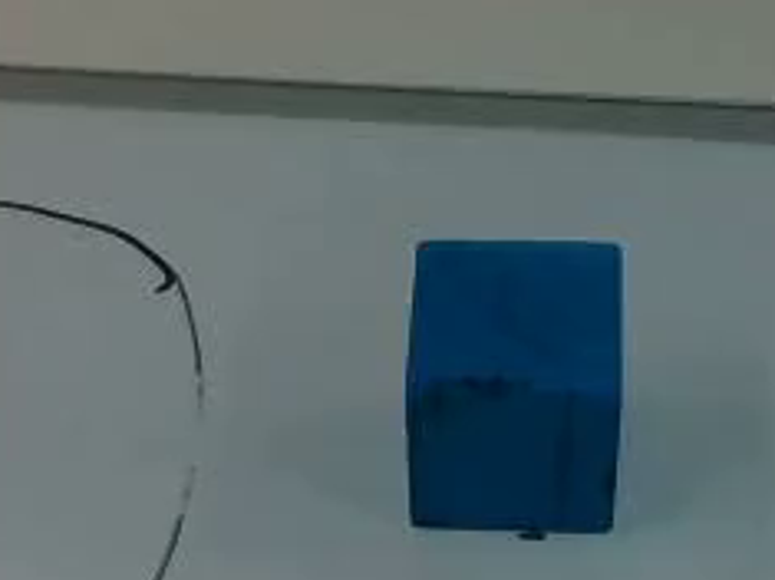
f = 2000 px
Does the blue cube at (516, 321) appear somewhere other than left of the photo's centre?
yes
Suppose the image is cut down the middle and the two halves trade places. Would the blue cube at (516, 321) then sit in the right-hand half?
no
